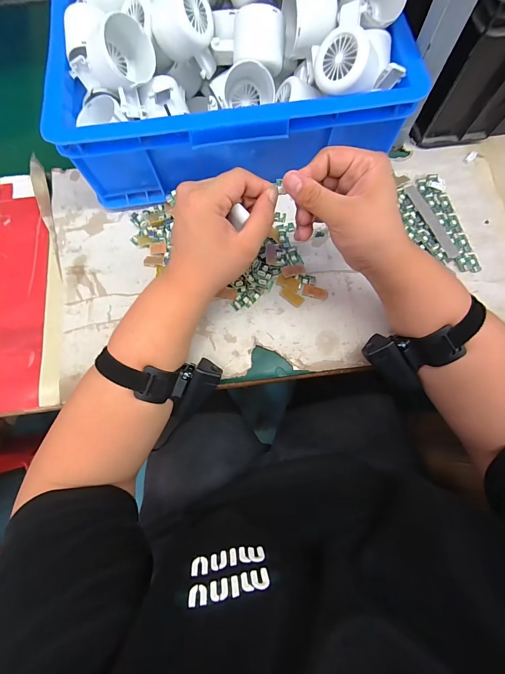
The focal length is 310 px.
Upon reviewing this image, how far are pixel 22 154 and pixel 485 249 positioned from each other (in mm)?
947

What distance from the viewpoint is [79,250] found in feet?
1.407

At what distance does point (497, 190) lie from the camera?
1.457ft

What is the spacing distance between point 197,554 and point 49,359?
28.9cm

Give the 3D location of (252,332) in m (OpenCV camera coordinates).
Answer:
(0.000, -0.005, 0.390)

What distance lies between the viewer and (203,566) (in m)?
0.265

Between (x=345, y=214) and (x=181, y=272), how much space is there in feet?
0.507

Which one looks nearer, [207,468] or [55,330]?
[55,330]

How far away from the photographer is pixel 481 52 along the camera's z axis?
34.5cm

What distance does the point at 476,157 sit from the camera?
45.4cm

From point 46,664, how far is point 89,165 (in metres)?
0.456

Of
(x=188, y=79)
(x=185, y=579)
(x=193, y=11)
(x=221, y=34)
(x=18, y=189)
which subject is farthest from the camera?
(x=18, y=189)

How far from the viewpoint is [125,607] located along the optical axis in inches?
8.79

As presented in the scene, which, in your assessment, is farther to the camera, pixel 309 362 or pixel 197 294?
pixel 309 362

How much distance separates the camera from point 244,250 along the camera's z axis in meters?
0.286

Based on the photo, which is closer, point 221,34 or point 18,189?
point 221,34

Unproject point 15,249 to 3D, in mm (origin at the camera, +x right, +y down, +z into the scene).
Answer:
(-331, -121, 430)

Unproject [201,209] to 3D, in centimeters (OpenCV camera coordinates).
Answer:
(-4.3, -10.7, 25.8)

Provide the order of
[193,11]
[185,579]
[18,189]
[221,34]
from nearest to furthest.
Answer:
[185,579]
[193,11]
[221,34]
[18,189]

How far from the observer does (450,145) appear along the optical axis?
0.456 metres

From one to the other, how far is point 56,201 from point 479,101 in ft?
1.971

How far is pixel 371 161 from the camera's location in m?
0.266

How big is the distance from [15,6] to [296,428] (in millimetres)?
975
